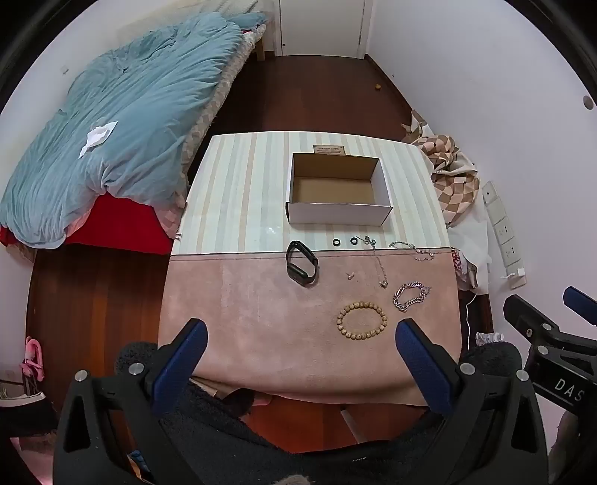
depth to the spot at pixel <333, 106> (centimetres) ... 127.6
less depth (the spot at pixel <414, 75> vs the spot at pixel <275, 273>) ... spot at pixel <275, 273>
the spot at pixel <365, 227> range from camera (centimetres) ... 42.4
the spot at pixel <327, 396> distance from viewpoint (centimetres) ... 33.2
distance camera to the spot at pixel <258, 284> (centimetres) ... 38.1
the spot at pixel <187, 368> camera distance (centimetres) ... 8.1
